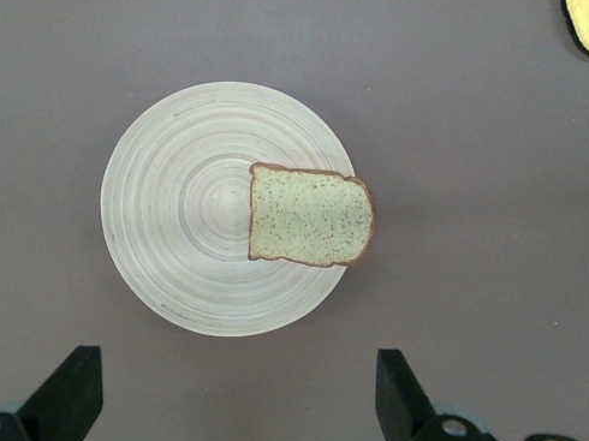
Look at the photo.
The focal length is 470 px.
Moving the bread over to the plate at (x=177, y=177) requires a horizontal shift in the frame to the left.
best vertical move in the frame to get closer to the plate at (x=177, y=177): up
